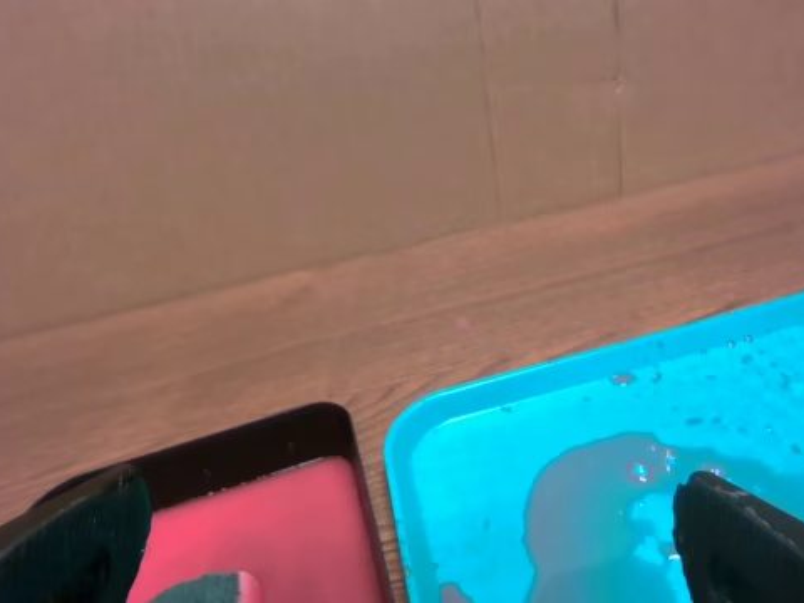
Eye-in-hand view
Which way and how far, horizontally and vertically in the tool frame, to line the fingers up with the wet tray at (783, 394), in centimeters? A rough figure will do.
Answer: right by 22 cm, then down by 12 cm
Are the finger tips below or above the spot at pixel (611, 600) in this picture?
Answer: above
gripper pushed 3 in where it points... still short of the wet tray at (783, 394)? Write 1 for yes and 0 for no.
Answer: 1
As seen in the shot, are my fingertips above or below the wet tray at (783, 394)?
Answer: below
